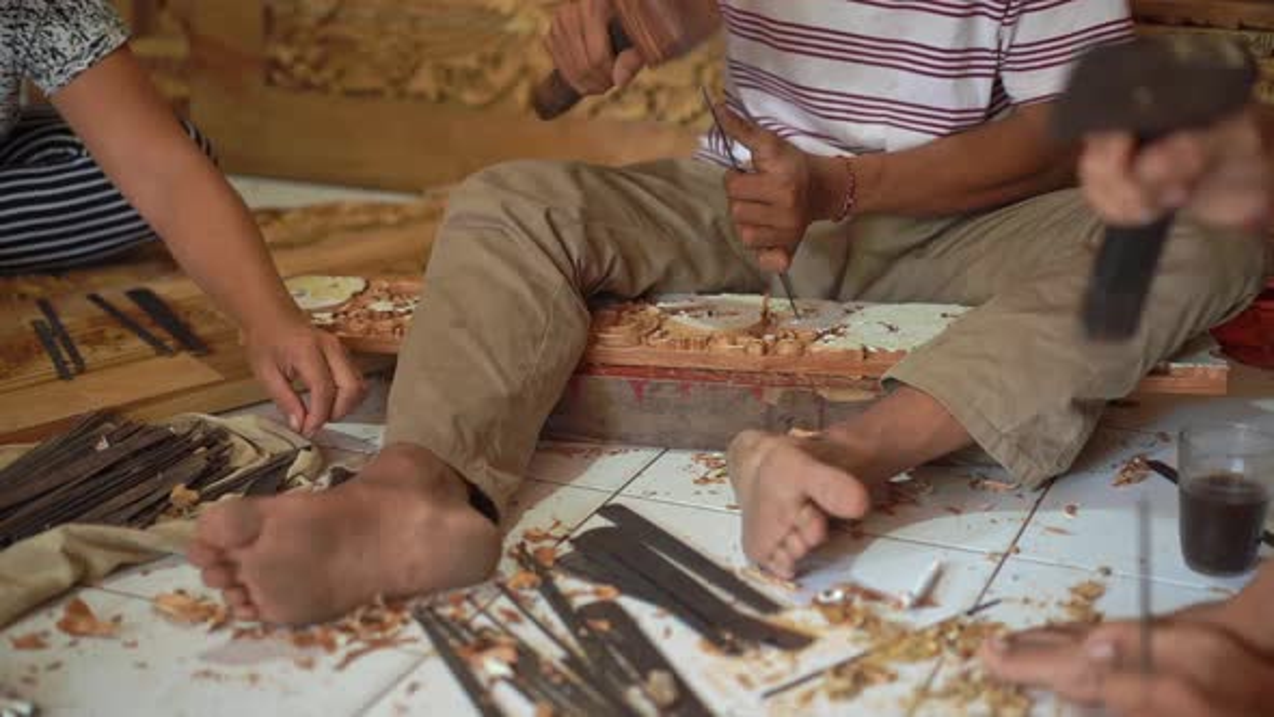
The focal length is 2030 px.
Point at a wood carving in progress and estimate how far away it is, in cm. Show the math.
Pixel: (735, 335)
Endpoints: (314, 316), (1227, 368)
Apparent span = √((1227 − 314)² + (368 − 316)²) = 914 px
Physical span ≈ 74.0 cm
Distance from the camera = focal length × physical span / apparent span = 2030 × 74.0 / 914 = 164.4 cm
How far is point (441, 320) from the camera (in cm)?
156.3
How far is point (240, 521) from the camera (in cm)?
132.8
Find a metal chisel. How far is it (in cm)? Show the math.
Pixel: (741, 169)
Endpoints: (702, 87), (800, 316)
Apparent span = √((800 − 702)² + (316 − 87)²) = 249 px
Physical span ≈ 21.1 cm
Distance from the camera = focal length × physical span / apparent span = 2030 × 21.1 / 249 = 172.0 cm
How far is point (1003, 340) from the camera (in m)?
1.48
